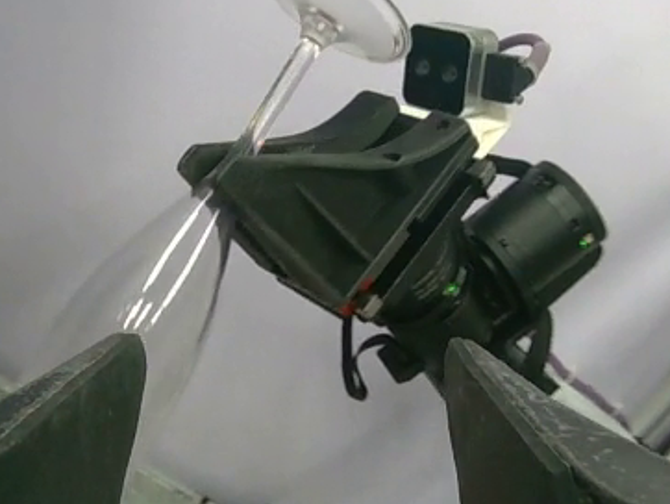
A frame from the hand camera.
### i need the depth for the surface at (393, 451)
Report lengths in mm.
872 mm, roughly.

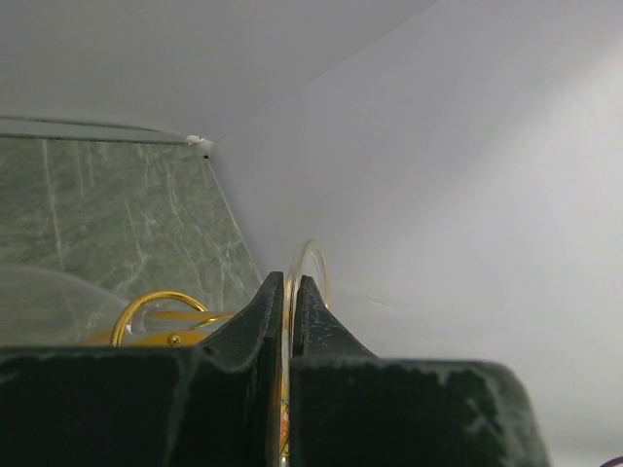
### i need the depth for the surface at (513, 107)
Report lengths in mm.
630 mm, roughly.

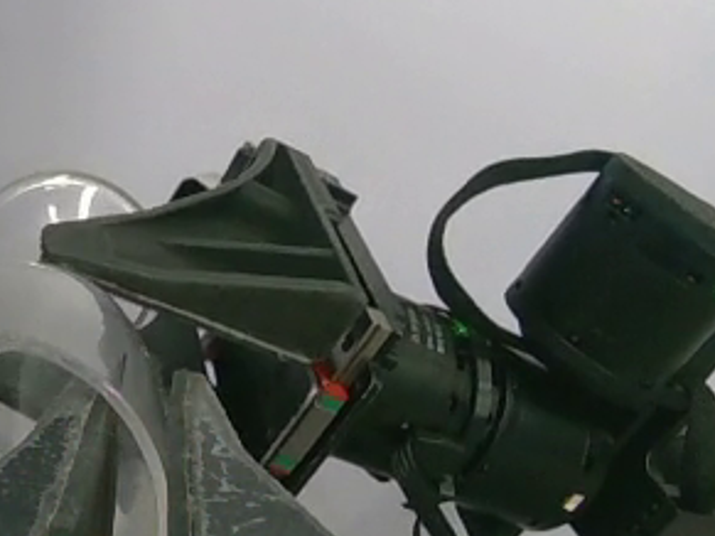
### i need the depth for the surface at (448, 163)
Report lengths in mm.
758 mm, roughly.

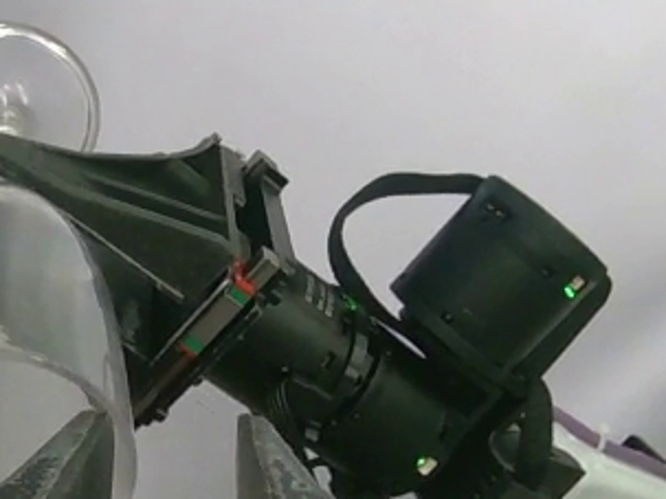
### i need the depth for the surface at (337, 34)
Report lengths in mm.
741 mm, roughly.

